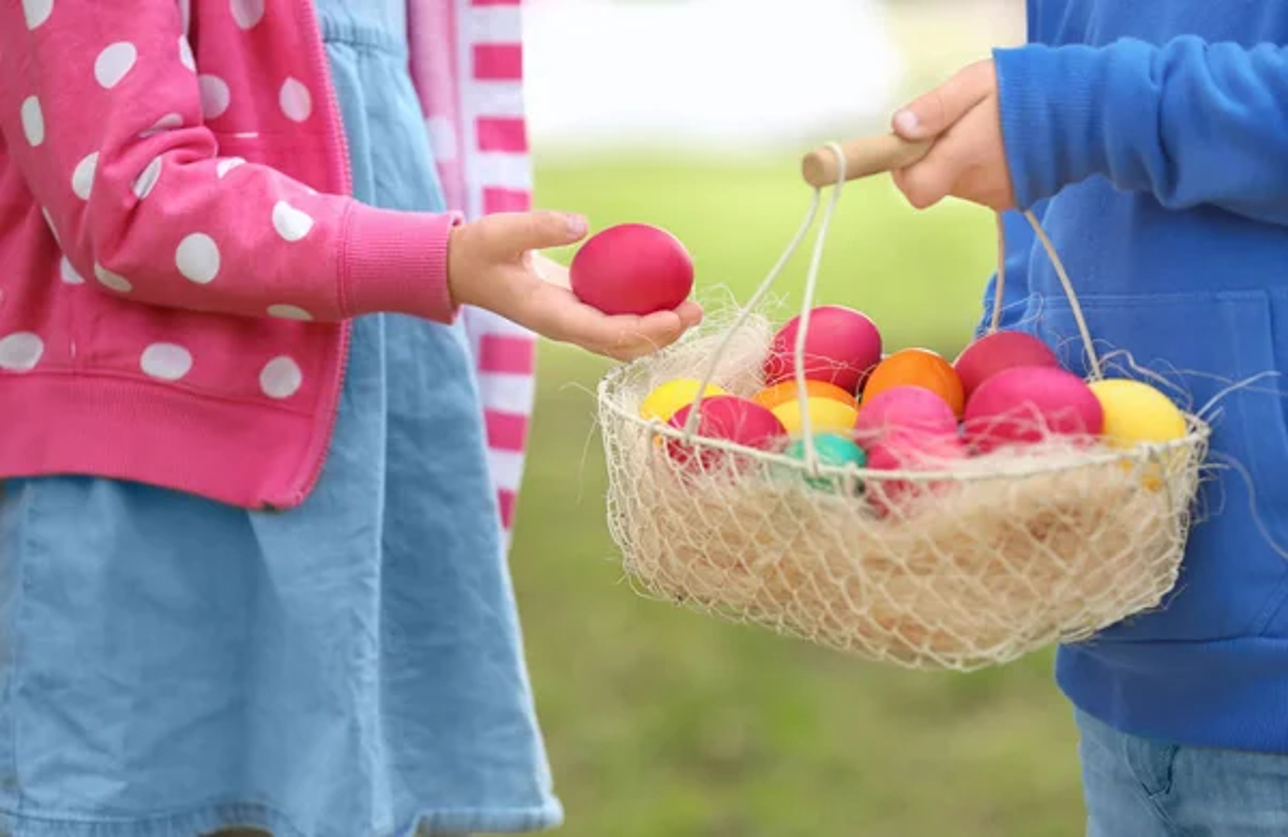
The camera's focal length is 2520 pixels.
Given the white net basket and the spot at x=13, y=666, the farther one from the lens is the spot at x=13, y=666.
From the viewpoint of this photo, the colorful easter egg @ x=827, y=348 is 1223 millimeters away.
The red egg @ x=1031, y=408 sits 1059 millimeters from the camera.
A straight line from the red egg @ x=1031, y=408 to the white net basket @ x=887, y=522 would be 86 millimeters long.
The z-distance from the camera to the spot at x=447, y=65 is 1387 millimeters.
